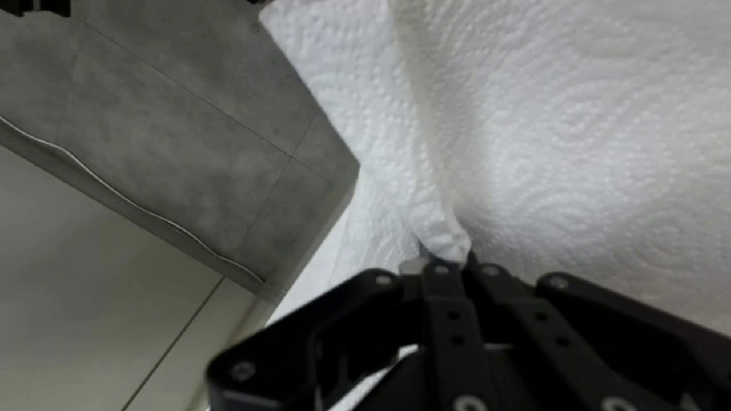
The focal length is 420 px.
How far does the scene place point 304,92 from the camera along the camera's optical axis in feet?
3.52

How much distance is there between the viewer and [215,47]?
3.456 feet

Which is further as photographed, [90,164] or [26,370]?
[90,164]

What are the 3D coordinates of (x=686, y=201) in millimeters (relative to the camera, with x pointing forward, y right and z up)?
(140, 106, 2)

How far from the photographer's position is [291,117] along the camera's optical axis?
111.0cm

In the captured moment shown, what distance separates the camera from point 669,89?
133 mm

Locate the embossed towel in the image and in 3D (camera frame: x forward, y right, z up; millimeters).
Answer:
(570,143), at (141, 68, 22)

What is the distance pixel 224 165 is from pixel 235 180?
0.05 m

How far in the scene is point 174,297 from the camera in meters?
1.15

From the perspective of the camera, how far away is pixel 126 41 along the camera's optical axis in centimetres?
108.2

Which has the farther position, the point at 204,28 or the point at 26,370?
the point at 204,28

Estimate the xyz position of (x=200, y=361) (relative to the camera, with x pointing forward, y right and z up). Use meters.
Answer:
(1.052, -0.420, -0.387)

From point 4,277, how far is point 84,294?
0.529 feet

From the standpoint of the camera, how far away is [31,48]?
1133 millimetres

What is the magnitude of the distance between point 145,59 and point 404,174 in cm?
118.6

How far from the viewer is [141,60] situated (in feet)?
3.60

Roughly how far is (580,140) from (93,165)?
1.45 meters

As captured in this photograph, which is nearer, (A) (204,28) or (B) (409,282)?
(B) (409,282)
